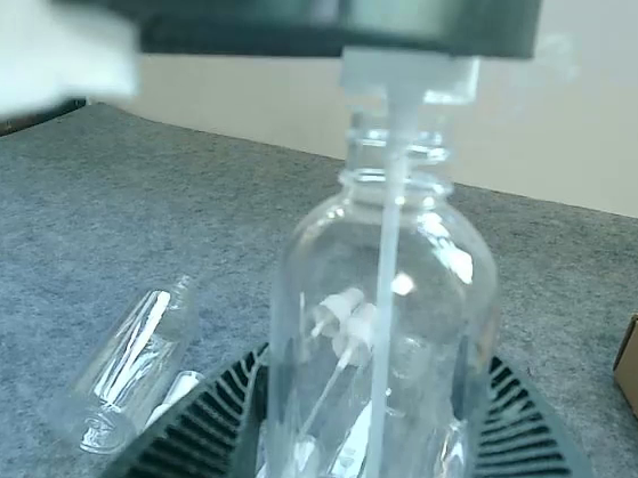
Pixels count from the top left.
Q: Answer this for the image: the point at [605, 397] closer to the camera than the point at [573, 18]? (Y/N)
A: Y.
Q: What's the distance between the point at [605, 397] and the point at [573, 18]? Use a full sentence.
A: The point at [605, 397] and the point at [573, 18] are 10.5 inches apart.
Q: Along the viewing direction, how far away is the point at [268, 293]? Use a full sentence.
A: The distance from the camera to the point at [268, 293] is 13.6 inches.
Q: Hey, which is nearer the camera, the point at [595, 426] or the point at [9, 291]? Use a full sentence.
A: Looking at the point at [595, 426] and the point at [9, 291], what sits nearer the lens is the point at [595, 426].
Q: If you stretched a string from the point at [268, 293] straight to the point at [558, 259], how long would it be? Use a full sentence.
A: The direct distance between the point at [268, 293] and the point at [558, 259] works out to 8.2 inches.
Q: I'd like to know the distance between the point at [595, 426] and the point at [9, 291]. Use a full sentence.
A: The point at [595, 426] and the point at [9, 291] sit about 14.5 inches from each other.
